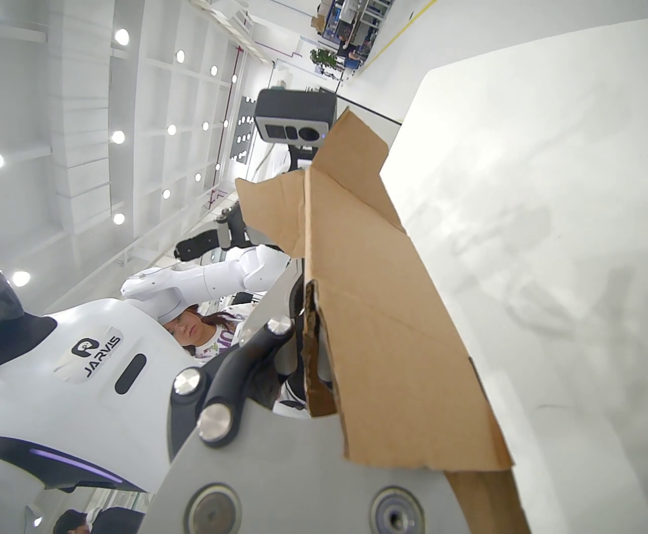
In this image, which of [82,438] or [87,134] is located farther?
[87,134]

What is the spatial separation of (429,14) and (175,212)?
6027 mm

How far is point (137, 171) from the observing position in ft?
14.676

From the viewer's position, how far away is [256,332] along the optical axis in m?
0.080

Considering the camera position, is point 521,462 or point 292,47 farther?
point 292,47

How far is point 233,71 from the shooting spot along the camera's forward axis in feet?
19.630

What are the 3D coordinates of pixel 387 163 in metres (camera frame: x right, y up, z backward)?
(0.179, 0.239, -0.656)

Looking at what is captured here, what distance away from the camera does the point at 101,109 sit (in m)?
3.645

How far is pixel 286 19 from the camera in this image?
4.334 metres

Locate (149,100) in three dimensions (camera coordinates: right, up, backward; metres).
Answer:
(-3.138, 2.754, -4.212)

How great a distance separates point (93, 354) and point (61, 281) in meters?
5.150

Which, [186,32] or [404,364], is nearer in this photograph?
[404,364]

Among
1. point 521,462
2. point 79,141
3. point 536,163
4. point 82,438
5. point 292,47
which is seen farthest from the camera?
point 292,47

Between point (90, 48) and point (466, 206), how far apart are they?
5345 millimetres

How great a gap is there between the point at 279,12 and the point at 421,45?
12.574ft

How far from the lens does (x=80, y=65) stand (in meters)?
3.076

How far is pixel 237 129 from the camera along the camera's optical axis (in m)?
6.265

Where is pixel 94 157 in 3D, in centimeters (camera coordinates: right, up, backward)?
(-381.2, 156.7, -381.1)

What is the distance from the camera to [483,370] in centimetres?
23.4

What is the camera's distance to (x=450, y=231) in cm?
34.2

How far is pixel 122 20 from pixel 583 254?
5.748m

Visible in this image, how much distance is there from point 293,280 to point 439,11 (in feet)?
9.544

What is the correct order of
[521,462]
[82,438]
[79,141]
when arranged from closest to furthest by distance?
[521,462]
[82,438]
[79,141]
